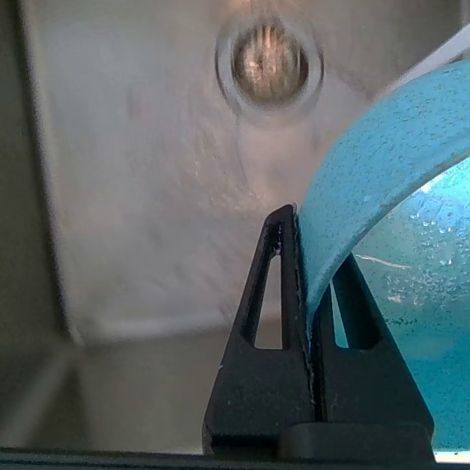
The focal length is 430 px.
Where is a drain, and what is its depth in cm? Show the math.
Location: (268, 57)
Edge pixels: (216, 68), (322, 68)
Size in the image = 322 − 216 = 106 px
Real size ≈ 11.3 cm
Depth = focal length × real size / size in the image = 430 × 11.3 / 106 = 45.8 cm
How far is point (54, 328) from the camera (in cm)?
40.8
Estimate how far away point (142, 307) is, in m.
0.451
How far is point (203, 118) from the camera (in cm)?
43.9
